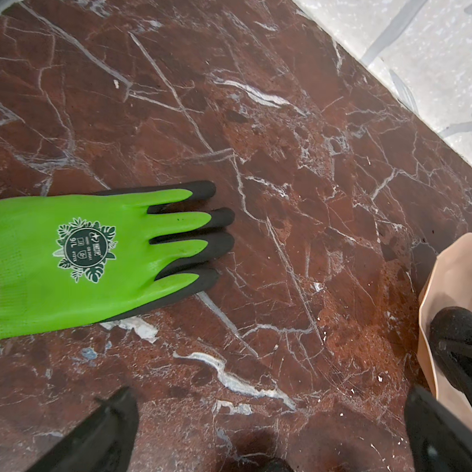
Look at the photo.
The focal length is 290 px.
remaining gripper advance to the green glove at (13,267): 10.7 centimetres
lateral correction for the green glove: Left
